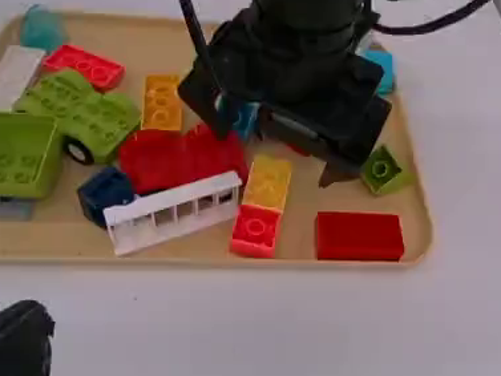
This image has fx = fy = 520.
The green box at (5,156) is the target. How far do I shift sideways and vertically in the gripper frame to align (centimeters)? The sideways and vertical offset from the gripper's axis to the green box at (5,156) is 22.2 centimeters to the left and 11.1 centimeters down.
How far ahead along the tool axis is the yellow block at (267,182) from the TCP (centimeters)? Close to 28.1 centimeters.
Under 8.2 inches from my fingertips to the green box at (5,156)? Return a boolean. false
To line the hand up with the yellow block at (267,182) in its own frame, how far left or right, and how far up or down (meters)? It's 0.026 meters to the left and 0.138 meters down in the gripper's frame.
